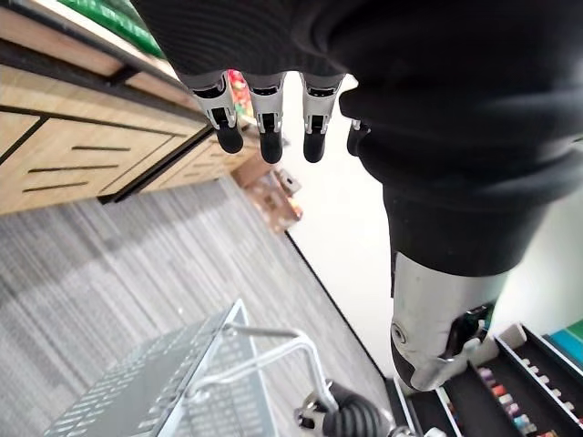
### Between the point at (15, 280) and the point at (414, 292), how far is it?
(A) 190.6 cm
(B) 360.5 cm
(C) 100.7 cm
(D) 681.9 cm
(C) 100.7 cm

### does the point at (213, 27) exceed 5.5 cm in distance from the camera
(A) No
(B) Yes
(B) Yes

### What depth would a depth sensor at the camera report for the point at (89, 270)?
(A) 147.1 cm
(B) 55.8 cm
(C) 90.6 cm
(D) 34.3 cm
(C) 90.6 cm

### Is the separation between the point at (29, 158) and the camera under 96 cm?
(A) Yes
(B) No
(A) Yes

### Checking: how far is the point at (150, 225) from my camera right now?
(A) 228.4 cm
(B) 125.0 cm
(B) 125.0 cm

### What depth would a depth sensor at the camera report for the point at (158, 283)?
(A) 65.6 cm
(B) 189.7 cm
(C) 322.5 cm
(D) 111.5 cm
(D) 111.5 cm

